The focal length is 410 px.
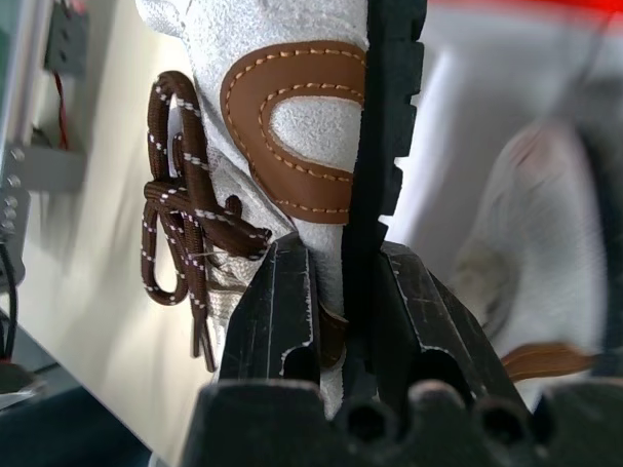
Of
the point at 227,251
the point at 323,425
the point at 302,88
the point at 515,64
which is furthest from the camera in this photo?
the point at 515,64

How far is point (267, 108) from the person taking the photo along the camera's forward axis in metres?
0.08

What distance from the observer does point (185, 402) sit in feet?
0.99

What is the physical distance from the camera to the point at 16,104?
1.058 ft

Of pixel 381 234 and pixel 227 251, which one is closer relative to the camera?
pixel 381 234

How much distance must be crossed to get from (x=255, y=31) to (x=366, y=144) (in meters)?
0.03

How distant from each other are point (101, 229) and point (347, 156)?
0.34 metres

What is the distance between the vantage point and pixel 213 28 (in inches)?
3.21

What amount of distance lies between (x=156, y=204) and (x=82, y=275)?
295 mm

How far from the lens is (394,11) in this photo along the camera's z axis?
73mm

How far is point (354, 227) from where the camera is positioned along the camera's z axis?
83 mm

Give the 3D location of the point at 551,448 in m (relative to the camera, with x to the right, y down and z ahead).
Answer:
(0.031, 0.028, 0.052)

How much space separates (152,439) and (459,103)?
326 millimetres

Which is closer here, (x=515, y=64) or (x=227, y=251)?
(x=227, y=251)

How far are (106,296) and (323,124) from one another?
33.6 cm

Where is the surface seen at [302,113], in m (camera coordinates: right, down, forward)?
(-0.002, -0.023, 0.078)

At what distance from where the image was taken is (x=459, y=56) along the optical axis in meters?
0.19

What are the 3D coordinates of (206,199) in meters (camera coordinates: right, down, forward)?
(-0.027, -0.009, 0.103)

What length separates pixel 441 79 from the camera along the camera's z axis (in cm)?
20.0

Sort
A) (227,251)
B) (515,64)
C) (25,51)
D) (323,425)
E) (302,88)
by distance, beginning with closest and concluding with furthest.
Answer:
(323,425)
(302,88)
(227,251)
(515,64)
(25,51)

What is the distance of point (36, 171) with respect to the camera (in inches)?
13.82

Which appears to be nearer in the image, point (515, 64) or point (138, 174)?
point (515, 64)

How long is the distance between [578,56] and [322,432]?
185 mm
